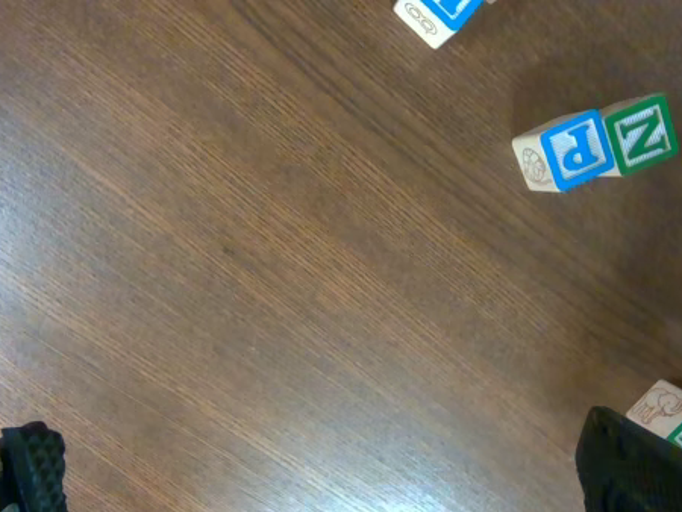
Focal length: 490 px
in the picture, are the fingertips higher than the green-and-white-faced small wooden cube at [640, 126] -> no
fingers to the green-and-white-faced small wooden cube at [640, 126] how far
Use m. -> 0.230 metres
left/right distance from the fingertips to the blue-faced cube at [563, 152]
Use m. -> 0.122 metres right
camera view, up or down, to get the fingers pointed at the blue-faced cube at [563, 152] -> up
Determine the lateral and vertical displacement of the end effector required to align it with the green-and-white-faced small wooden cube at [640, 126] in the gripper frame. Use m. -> 0.157 metres right, 0.034 metres up
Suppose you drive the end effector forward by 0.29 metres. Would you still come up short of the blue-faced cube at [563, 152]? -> no
